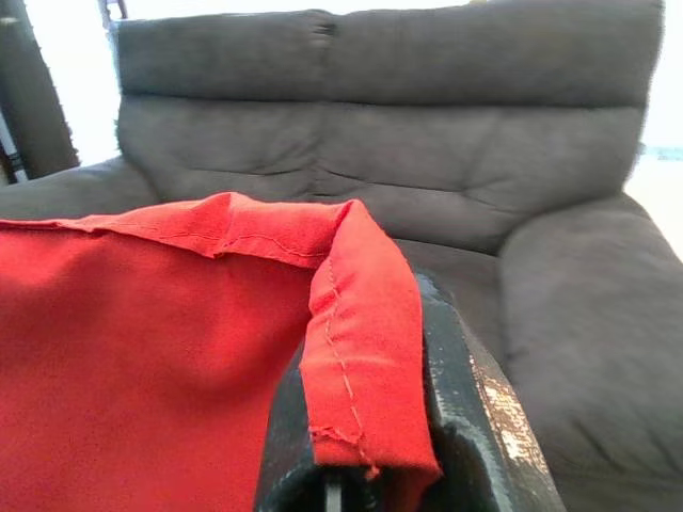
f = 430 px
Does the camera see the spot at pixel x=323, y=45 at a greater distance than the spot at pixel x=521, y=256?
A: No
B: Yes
B
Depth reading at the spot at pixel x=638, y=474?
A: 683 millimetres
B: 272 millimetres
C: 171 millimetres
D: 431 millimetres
D
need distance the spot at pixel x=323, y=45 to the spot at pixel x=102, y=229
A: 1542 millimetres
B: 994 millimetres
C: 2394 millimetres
B
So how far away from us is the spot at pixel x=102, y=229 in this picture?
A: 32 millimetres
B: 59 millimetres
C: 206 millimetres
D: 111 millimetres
D
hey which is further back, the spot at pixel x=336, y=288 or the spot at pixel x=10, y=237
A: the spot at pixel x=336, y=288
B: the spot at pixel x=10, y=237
B
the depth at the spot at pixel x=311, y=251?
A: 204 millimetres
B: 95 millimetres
B
